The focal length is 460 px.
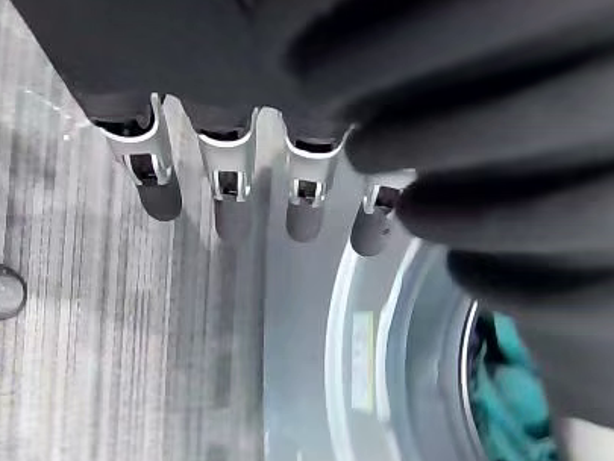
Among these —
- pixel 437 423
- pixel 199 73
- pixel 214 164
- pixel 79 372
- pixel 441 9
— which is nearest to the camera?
pixel 441 9

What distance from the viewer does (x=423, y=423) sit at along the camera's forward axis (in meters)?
0.351

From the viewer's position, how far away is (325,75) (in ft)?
0.222

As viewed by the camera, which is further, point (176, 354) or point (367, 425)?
point (176, 354)

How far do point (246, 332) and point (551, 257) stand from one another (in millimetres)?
586

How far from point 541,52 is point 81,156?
60.1 cm

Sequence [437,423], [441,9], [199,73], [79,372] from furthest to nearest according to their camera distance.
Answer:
[79,372], [437,423], [199,73], [441,9]

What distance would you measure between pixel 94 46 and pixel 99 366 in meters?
0.542

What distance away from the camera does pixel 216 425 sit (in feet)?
1.930

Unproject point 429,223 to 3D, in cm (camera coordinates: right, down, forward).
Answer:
(2.2, -0.1, 8.1)

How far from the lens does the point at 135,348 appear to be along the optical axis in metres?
0.562

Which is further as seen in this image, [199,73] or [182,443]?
[182,443]

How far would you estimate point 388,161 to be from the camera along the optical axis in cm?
7.5

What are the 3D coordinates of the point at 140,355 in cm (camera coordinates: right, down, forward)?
(-21.0, 15.8, 56.3)

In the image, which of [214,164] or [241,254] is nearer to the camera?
[214,164]

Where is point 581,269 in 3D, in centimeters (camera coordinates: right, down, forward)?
(4.3, 0.6, 7.0)

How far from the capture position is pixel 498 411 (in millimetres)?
353

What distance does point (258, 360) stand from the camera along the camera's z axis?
2.060 feet

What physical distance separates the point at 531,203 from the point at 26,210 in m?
0.589

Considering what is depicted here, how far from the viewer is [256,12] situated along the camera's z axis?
6.6 cm

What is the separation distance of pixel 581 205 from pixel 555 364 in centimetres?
4.6

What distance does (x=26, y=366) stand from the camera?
1.677 ft

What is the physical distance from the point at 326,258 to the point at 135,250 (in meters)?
0.255
